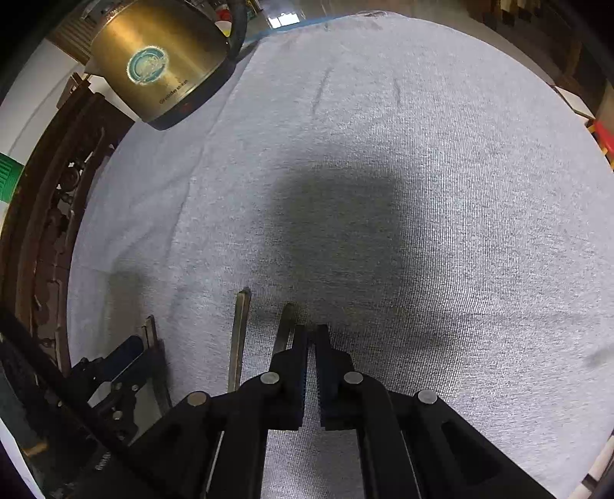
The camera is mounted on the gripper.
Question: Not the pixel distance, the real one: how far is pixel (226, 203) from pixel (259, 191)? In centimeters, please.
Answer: approx. 3.1 cm

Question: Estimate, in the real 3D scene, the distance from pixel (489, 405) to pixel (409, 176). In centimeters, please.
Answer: approx. 15.4 cm

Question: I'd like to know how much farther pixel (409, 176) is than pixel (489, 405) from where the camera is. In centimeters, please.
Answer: approx. 4.3 cm

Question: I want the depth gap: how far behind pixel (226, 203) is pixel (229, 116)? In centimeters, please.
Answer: approx. 3.0 cm

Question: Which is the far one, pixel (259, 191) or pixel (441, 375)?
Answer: pixel (259, 191)

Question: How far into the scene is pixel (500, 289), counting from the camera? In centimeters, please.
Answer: approx. 10.5 cm

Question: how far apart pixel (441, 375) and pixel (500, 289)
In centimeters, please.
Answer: approx. 6.1 cm

